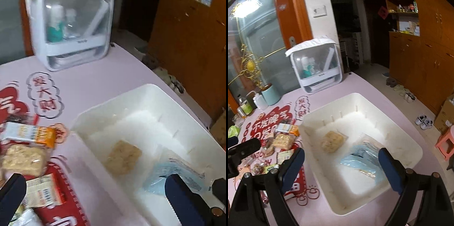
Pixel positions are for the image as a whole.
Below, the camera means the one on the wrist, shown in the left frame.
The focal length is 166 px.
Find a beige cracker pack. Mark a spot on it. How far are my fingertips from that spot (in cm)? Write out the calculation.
Where the fingertips would meet: pixel (93, 171), depth ≈ 13.1 cm
Beige cracker pack: pixel (123, 157), depth ≈ 31.6 cm
Forward = object depth − fingertip depth = 31.6 − 13.1 = 18.5 cm
Right of the fingertips ≈ 5.8 cm
Down from the fingertips ≈ 2.2 cm
Total distance = √(forward² + right² + down²) = √(18.5² + 5.8² + 2.2²) = 19.5 cm
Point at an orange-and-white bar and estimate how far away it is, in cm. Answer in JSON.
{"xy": [30, 134], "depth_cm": 33.7}
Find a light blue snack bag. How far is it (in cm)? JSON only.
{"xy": [159, 173], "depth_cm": 30.0}
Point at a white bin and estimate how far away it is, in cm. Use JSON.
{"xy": [151, 93], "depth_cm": 38.7}
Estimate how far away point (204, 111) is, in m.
1.533
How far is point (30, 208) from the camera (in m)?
0.249
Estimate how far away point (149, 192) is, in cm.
30.3
